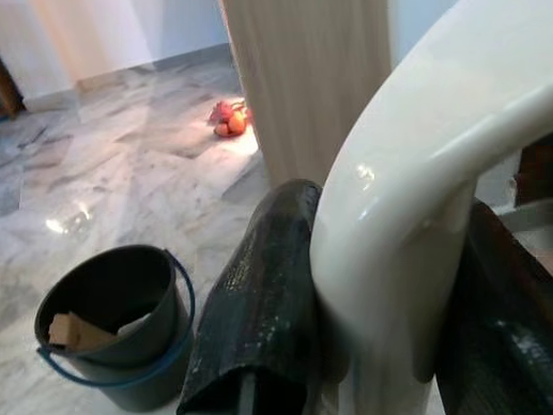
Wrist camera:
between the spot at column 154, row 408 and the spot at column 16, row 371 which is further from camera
the spot at column 16, row 371
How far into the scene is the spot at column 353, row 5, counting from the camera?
approximately 110.1 cm
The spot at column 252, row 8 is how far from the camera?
approximately 107.4 cm
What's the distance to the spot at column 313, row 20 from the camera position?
approximately 111.1 cm
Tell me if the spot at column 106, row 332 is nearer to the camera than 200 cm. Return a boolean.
true
